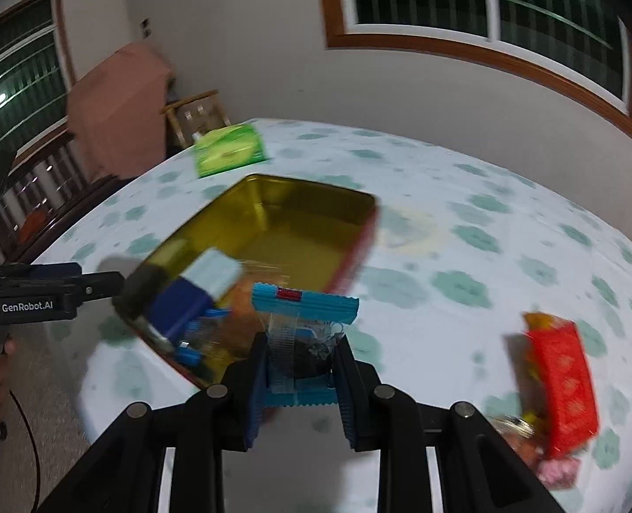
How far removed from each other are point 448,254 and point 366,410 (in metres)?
0.25

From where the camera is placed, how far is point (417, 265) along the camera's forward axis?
0.27 m

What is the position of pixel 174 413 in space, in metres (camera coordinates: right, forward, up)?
(-0.041, 0.061, -0.046)

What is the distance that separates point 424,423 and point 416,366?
0.14 m

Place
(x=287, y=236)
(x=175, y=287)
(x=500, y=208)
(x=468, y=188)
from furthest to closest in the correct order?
(x=468, y=188)
(x=500, y=208)
(x=287, y=236)
(x=175, y=287)

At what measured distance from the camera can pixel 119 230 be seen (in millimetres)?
371

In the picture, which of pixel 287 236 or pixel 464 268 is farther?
pixel 287 236

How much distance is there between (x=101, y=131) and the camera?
1337 mm

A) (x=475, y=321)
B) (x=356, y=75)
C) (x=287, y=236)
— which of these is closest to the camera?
(x=475, y=321)

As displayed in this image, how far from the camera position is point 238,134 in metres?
0.45

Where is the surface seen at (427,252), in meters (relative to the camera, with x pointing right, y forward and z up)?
(0.122, 0.278, 0.005)

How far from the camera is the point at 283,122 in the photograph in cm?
67.6

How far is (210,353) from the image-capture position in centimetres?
19.6

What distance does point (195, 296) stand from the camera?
23.2 cm

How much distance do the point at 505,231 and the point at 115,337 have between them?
19.22 inches

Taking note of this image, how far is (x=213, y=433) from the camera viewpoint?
57 mm

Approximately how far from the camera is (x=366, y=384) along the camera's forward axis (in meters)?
0.08

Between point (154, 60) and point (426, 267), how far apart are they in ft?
8.01

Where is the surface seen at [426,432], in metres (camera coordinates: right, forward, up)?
(0.033, 0.060, -0.050)

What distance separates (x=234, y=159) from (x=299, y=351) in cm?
43.6

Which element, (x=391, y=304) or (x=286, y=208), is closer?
(x=391, y=304)

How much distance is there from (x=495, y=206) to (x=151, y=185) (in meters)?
0.64

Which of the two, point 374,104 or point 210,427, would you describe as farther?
point 374,104
